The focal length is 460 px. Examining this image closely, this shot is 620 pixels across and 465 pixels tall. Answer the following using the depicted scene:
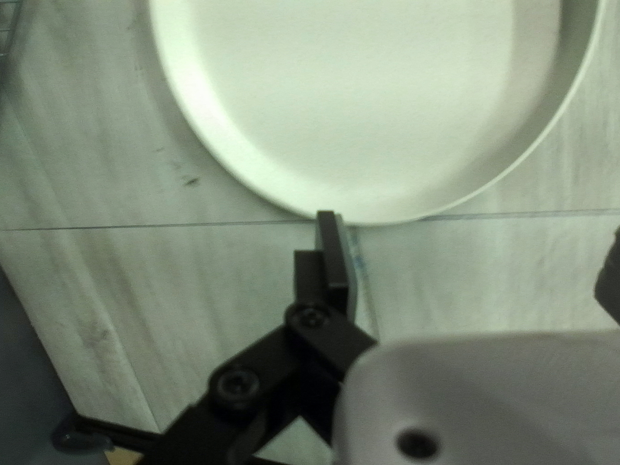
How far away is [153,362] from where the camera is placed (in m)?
0.514

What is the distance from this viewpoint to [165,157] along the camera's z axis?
0.366 metres

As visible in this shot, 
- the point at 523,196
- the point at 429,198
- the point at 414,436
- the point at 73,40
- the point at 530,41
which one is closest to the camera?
the point at 414,436

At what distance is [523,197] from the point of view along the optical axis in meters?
0.275

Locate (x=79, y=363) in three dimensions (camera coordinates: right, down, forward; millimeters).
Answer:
(-295, 168, 580)

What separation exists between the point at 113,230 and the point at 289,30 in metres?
0.261

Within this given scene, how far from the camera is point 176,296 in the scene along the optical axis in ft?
1.456

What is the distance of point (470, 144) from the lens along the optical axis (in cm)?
27.2

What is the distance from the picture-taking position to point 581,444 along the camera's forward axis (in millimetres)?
66

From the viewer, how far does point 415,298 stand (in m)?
0.339

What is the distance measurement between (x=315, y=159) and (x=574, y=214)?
157 millimetres

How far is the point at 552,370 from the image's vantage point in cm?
7.6

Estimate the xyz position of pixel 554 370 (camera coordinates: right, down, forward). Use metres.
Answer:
(0.039, 0.022, 0.076)

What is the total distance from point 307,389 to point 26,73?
0.404 metres

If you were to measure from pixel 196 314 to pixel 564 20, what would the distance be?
0.364 m

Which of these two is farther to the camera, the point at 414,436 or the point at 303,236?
the point at 303,236

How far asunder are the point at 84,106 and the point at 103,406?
42.2 cm

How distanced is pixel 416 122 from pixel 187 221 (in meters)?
0.209

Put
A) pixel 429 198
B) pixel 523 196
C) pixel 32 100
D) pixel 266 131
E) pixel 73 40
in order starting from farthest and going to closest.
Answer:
pixel 32 100 > pixel 73 40 > pixel 266 131 > pixel 429 198 > pixel 523 196

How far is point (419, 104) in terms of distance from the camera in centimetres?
27.1

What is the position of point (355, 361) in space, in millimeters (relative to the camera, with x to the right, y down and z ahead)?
(8, 23, 84)

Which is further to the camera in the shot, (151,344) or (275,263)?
(151,344)

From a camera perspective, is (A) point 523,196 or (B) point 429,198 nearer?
(A) point 523,196
